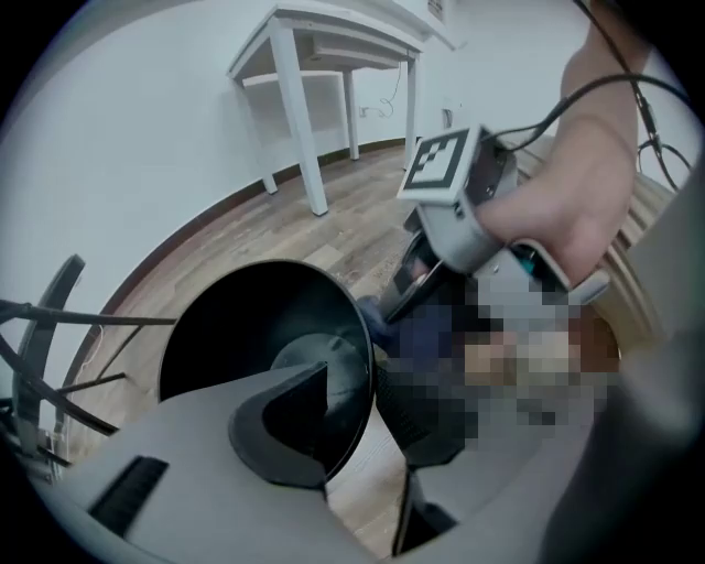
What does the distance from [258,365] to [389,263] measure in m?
0.415

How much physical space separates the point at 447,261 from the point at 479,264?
0.019m

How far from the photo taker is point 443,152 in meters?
0.092

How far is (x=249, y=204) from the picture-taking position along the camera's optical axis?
2.858ft

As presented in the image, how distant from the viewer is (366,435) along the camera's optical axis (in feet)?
0.816

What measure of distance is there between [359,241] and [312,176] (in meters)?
0.304

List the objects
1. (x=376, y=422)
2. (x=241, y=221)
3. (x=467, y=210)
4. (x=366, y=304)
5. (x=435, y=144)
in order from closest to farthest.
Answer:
1. (x=467, y=210)
2. (x=435, y=144)
3. (x=366, y=304)
4. (x=376, y=422)
5. (x=241, y=221)

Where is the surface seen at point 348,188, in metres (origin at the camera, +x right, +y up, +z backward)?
(-0.025, 0.501, -0.829)

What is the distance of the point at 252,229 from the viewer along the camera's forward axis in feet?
2.244

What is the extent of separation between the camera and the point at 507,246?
0.250ft

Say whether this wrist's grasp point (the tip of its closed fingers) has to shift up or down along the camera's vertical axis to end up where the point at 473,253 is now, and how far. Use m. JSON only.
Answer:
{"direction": "up", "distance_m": 0.069}

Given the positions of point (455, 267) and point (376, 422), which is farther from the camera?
point (376, 422)

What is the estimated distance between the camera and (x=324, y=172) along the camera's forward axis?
104.2 cm

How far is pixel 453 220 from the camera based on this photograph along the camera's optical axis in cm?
8.5

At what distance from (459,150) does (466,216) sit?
50 mm

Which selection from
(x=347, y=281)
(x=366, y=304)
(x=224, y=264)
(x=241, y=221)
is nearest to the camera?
(x=366, y=304)

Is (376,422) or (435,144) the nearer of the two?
(435,144)

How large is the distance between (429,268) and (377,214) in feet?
1.966

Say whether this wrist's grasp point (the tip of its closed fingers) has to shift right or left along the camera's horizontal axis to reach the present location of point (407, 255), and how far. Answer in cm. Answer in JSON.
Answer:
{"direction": "right", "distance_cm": 3.7}

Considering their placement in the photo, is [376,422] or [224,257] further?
[224,257]

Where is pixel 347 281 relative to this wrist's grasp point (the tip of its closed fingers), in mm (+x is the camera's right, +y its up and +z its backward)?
(-24, 55, -354)

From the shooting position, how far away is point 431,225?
98 mm

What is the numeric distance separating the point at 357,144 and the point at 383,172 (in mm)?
487

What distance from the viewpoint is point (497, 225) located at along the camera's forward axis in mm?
72

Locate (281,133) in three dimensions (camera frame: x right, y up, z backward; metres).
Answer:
(-0.453, 0.938, -0.799)

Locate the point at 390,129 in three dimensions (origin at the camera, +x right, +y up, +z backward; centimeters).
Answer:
(36.5, 149.9, -127.7)

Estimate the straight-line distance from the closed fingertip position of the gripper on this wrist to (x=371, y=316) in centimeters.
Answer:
8.7
